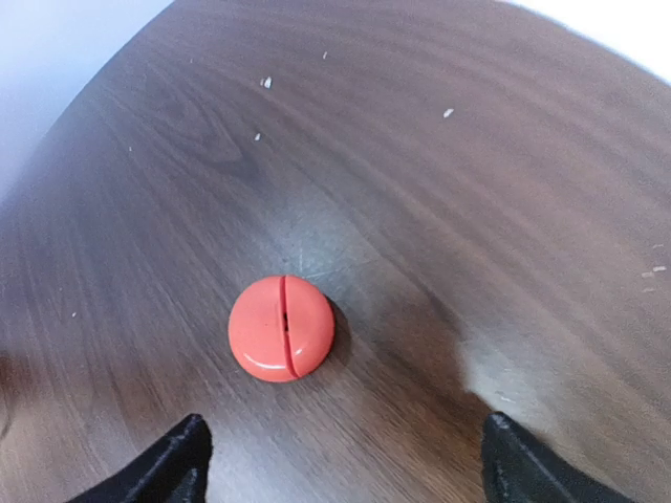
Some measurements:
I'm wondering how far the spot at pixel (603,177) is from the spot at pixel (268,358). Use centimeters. 19.4 cm
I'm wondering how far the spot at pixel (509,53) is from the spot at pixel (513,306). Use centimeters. 17.4 cm
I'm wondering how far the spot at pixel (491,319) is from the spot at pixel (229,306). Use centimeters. 13.4 cm
